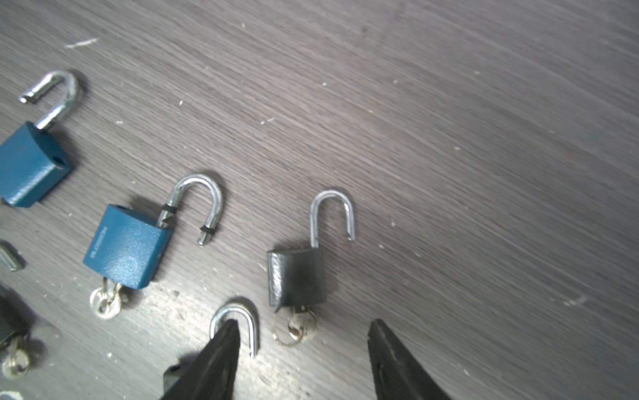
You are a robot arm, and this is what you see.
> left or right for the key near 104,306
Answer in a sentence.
To bring the tool in line with the key near 104,306, nudge it left.
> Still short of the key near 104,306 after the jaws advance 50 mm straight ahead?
No
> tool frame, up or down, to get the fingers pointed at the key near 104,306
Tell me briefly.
It's down.
